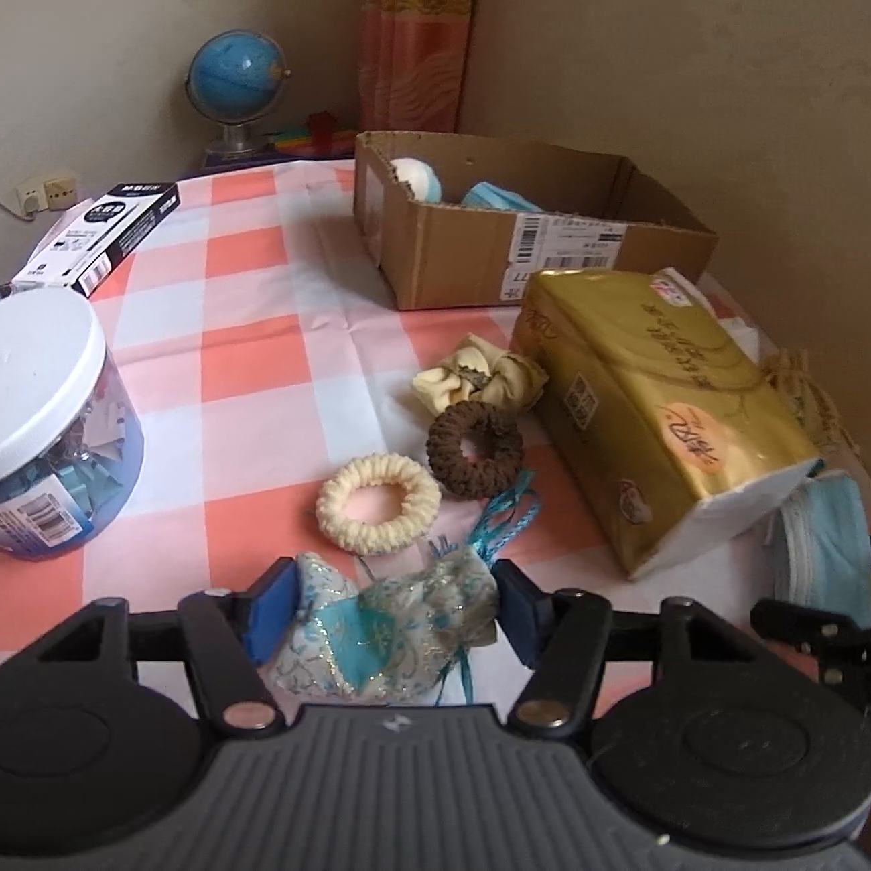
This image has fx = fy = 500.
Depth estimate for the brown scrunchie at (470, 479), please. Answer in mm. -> 192
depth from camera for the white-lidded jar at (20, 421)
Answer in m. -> 0.129
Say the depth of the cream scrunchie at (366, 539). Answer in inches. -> 7.0
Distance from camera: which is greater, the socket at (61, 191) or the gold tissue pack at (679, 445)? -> socket
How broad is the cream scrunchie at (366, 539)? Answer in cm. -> 4.6
